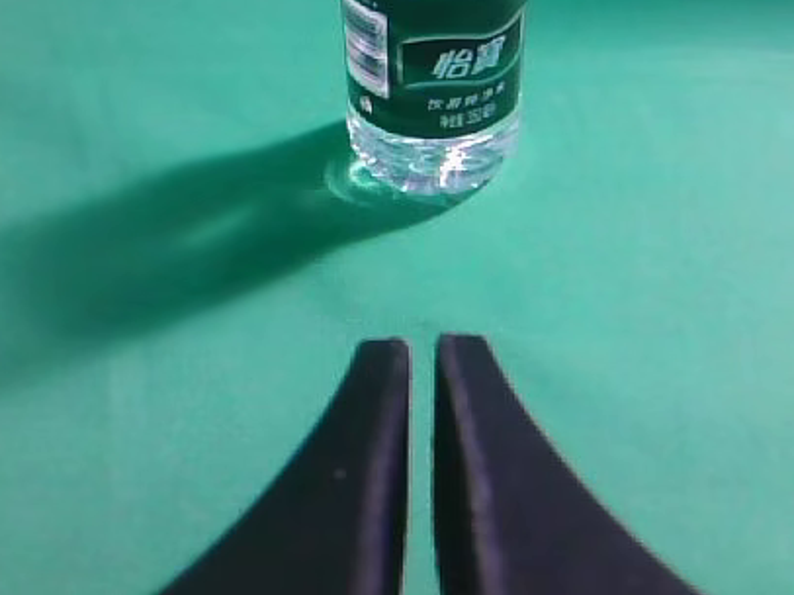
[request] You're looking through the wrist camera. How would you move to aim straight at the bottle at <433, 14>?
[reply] 0.4 cm right / 1.2 cm up
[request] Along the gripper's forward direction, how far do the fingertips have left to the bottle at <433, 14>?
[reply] approx. 17.2 cm
